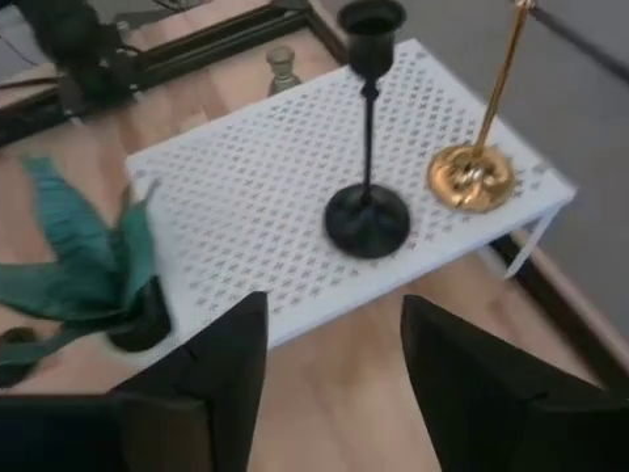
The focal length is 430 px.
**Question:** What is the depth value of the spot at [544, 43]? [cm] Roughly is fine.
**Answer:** ~176 cm

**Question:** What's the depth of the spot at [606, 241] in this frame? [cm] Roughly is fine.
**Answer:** ~132 cm

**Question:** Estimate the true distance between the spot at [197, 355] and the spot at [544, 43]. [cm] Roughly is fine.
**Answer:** ~210 cm

